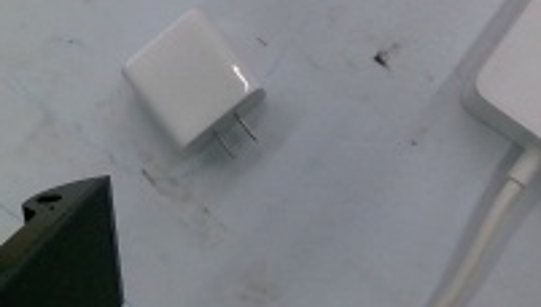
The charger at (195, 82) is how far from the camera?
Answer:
264mm
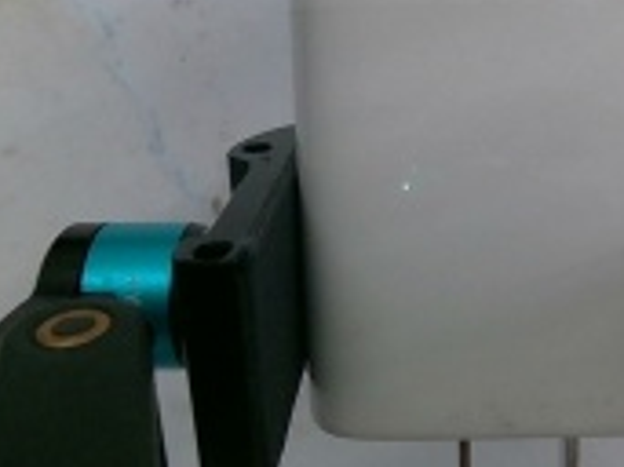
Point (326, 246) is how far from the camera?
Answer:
90mm
